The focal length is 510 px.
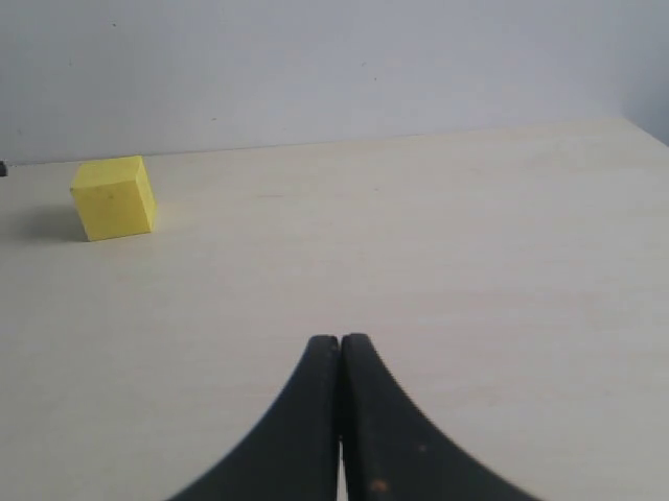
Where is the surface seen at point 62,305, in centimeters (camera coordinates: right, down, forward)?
(-21.4, 6.0, 41.0)

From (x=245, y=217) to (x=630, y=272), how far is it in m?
0.342

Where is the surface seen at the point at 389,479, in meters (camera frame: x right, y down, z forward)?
(0.007, 0.031, 0.064)

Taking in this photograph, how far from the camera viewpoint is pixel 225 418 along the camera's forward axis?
0.310 m

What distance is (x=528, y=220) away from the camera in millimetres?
476

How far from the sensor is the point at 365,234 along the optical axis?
47.4 centimetres

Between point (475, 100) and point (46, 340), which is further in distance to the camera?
point (475, 100)

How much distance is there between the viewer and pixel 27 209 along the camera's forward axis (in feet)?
1.827

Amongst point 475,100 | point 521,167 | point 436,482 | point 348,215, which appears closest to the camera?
point 436,482

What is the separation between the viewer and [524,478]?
0.269 metres

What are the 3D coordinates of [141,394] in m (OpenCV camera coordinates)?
(-0.122, 0.105, 0.330)

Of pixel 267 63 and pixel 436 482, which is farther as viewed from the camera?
pixel 267 63

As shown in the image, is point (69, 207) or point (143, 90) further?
point (143, 90)

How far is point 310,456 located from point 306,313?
31.7 cm

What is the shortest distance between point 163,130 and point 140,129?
28mm

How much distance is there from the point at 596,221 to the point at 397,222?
0.177m

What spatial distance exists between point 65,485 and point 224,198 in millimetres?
325

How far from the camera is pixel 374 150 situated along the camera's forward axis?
636mm

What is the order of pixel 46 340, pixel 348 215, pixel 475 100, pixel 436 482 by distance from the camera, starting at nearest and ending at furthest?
pixel 436 482 → pixel 46 340 → pixel 348 215 → pixel 475 100

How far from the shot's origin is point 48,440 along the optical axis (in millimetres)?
302

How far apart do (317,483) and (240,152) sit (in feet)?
2.024

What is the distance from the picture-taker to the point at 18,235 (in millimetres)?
508

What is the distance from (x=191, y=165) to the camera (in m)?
0.632
